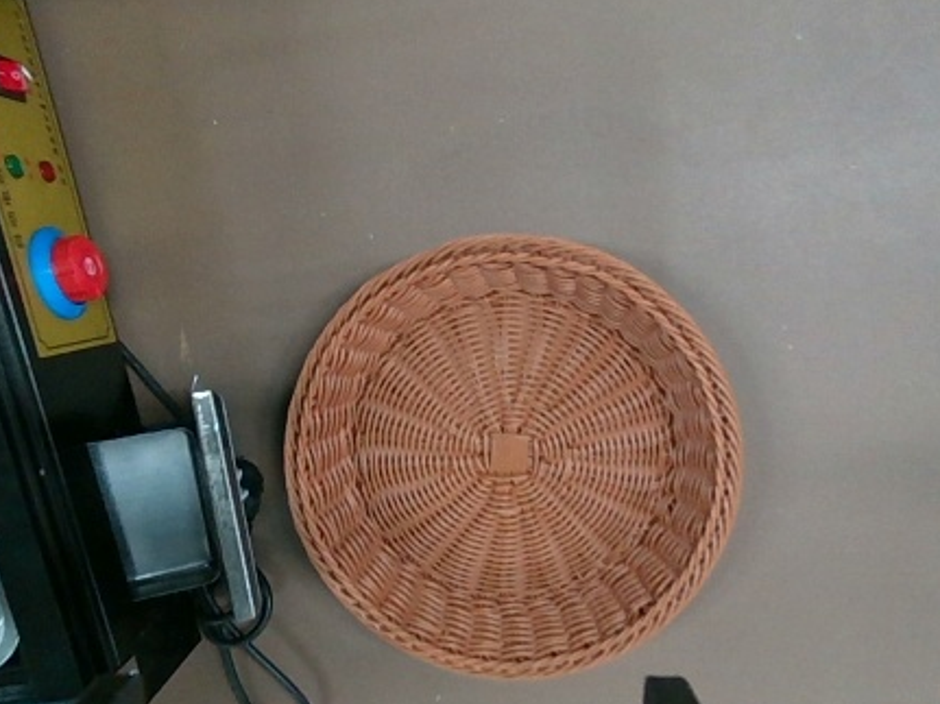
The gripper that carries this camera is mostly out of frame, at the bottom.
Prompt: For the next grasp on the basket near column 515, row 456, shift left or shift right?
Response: right

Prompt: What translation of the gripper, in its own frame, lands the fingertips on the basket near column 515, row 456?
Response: right by 5.0 centimeters / down by 4.3 centimeters / forward by 41.2 centimeters

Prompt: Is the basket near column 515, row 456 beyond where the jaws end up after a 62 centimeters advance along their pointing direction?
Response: no

